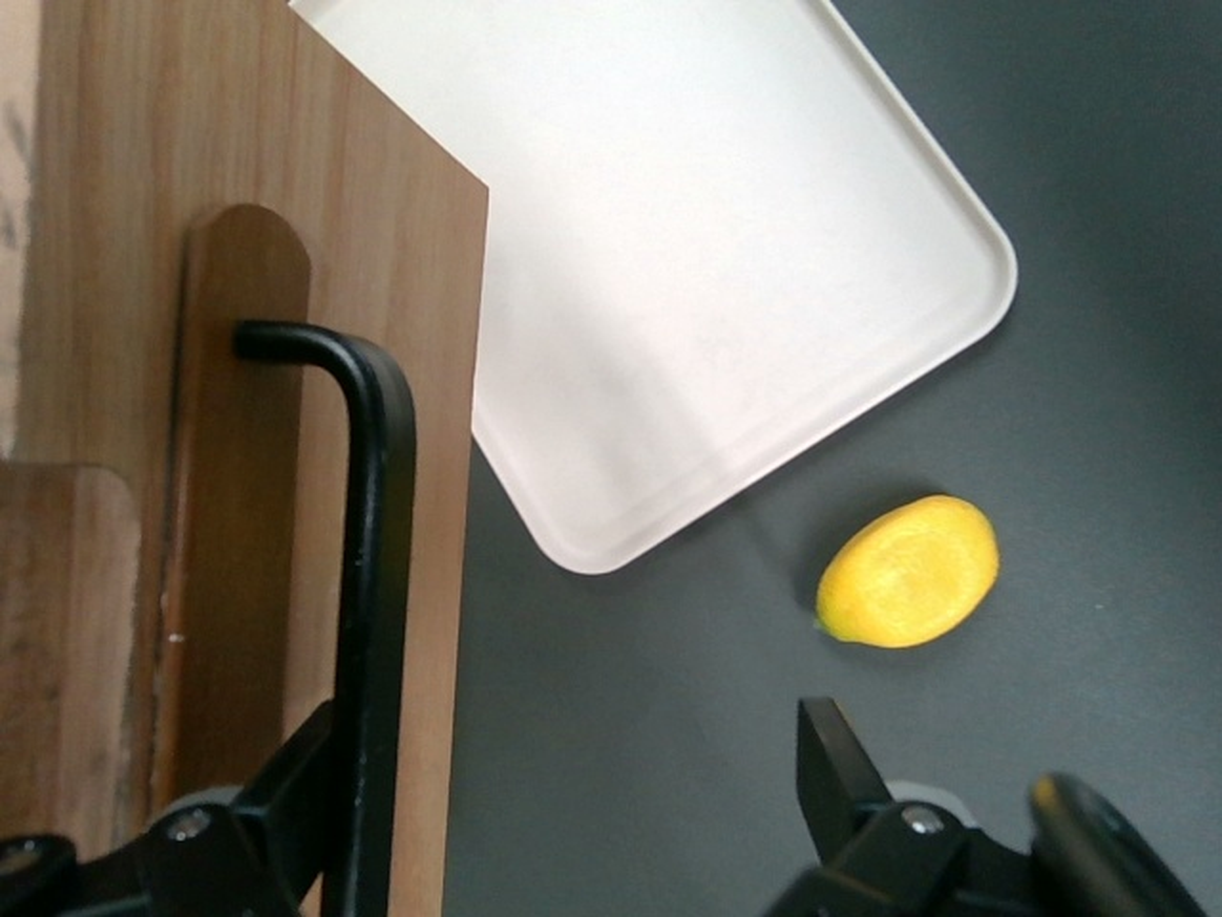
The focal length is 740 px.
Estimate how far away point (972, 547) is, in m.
0.311
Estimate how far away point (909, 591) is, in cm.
31.5
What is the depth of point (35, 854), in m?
0.092
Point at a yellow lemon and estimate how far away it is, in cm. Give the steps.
Location: (905, 581)
Edge pixels: (826, 632), (989, 524)
Apparent span = √((989 − 826)² + (632 − 524)²) = 196 px
Actual span ≈ 8.4 cm
Depth = focal length × actual span ÷ apparent span = 740 × 8.4 ÷ 196 = 31.7 cm
